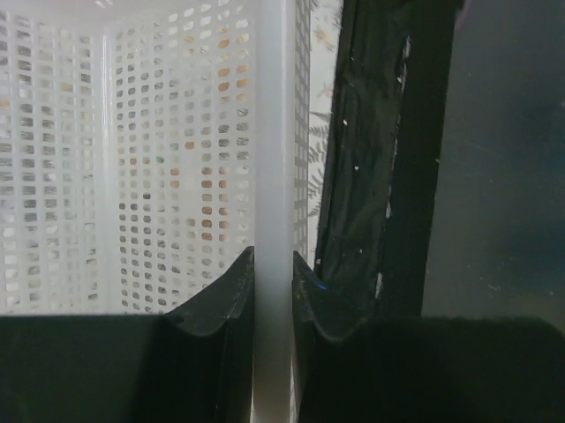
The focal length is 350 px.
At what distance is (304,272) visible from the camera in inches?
4.42

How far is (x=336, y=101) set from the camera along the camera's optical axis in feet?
1.229

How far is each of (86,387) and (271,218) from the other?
0.086 metres

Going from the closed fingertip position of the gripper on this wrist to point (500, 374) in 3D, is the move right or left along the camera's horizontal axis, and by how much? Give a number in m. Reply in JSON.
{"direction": "right", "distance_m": 0.021}

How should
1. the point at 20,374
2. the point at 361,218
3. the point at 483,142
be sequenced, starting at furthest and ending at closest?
the point at 483,142
the point at 361,218
the point at 20,374

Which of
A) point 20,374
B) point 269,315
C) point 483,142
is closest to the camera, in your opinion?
point 20,374

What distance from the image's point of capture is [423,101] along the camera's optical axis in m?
0.391

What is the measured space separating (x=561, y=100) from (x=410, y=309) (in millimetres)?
322

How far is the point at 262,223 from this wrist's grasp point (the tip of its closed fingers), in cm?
3.9

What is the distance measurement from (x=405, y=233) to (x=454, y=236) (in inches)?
2.43

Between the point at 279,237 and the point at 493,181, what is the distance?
15.47 inches

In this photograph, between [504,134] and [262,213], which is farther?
[504,134]

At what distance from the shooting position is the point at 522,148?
41.3 cm

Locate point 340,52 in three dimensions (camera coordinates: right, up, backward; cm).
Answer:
(7.1, 17.8, -37.6)

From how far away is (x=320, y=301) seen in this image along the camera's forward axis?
0.089 meters

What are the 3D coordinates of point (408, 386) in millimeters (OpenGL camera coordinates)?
(12, -15, -30)

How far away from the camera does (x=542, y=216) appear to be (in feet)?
1.367

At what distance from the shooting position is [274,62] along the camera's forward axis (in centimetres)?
10.9

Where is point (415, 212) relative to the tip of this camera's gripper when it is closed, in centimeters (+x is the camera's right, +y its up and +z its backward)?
(15.9, 2.0, -23.9)

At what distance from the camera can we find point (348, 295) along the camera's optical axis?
0.375 meters

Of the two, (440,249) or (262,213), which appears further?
(440,249)

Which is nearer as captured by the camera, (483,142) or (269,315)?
(269,315)

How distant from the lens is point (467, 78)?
40.1 centimetres

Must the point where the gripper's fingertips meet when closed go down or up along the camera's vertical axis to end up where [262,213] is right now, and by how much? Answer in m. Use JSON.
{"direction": "up", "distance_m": 0.018}

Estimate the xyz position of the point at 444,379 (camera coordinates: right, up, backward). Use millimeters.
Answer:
(15, -15, -30)

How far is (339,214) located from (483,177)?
183mm
